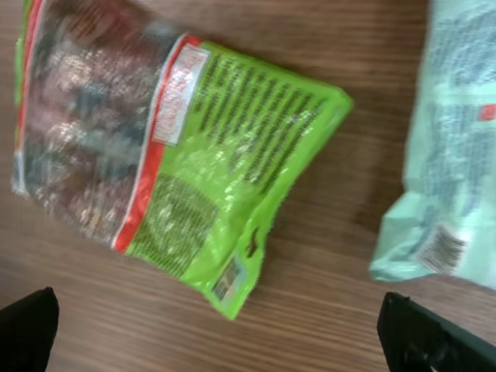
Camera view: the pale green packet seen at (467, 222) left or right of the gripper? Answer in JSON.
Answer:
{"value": "right"}
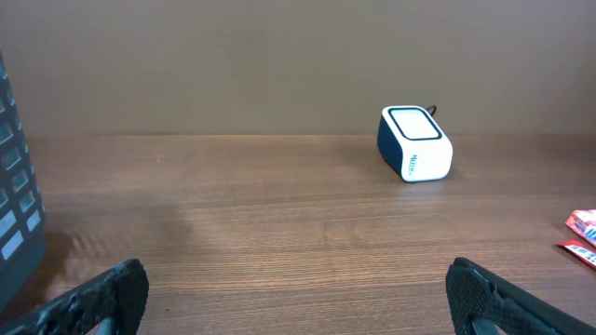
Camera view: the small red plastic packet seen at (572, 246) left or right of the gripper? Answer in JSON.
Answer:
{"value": "right"}
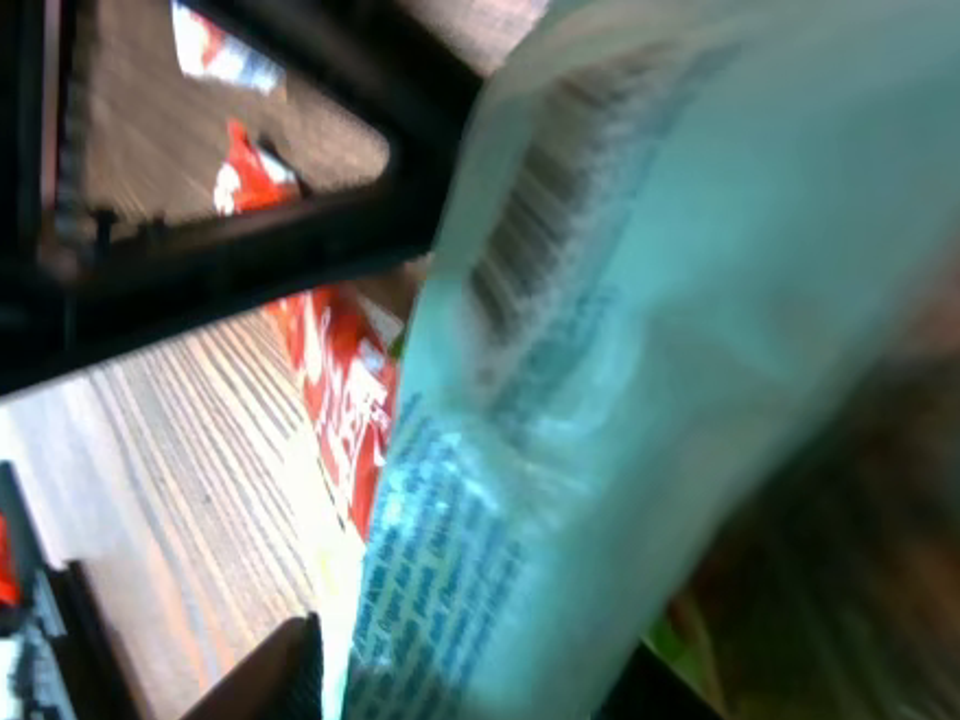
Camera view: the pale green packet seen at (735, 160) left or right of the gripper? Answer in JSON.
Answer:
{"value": "right"}
